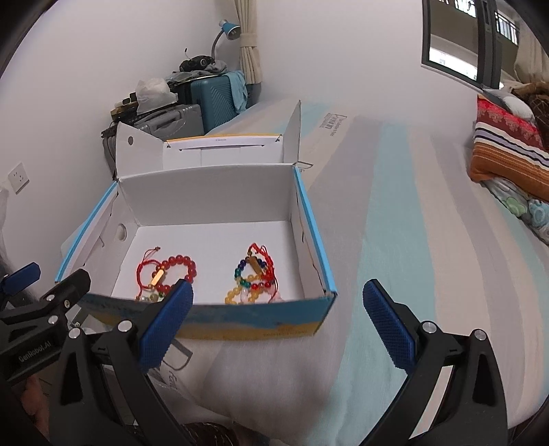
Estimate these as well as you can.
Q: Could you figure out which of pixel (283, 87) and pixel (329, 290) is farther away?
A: pixel (283, 87)
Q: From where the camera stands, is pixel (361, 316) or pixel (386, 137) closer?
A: pixel (361, 316)
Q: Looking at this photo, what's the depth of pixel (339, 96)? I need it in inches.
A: 40.4 in
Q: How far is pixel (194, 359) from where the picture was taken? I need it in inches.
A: 8.4 in
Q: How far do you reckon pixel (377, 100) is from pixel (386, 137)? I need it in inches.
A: 12.9 in
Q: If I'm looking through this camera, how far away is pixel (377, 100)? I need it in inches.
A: 37.4 in
